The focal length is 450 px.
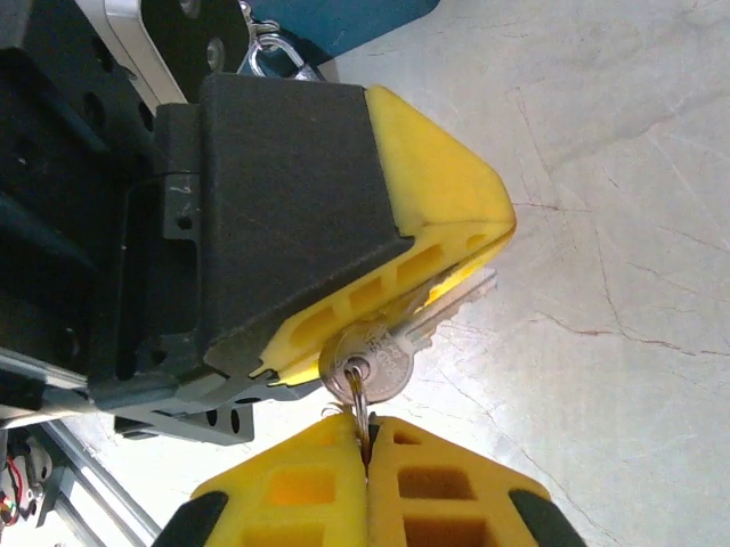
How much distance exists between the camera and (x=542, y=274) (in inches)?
7.56

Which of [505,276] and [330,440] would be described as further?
[505,276]

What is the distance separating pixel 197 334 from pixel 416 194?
43 millimetres

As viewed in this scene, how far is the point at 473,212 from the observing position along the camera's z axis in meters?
0.085

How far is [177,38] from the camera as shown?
0.119m

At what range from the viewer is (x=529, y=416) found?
0.629 feet

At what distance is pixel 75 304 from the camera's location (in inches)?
2.97

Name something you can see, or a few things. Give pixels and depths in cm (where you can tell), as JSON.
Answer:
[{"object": "thin wire ring", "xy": [359, 401]}, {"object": "tabletop", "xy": [616, 343], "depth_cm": 17.7}, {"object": "key", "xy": [367, 362], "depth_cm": 9.1}]

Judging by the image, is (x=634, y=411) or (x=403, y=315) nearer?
(x=403, y=315)

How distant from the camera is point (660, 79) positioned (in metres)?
0.173

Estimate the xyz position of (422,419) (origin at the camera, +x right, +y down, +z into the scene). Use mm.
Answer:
(30, 70, 216)

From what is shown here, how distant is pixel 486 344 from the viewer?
0.664ft

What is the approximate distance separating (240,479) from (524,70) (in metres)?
0.203

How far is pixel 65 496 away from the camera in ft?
1.215

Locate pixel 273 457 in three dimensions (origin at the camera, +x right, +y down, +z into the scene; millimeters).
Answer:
(-14, 30, 74)

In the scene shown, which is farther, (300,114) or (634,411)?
(634,411)

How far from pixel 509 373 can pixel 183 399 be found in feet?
0.512

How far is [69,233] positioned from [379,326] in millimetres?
57
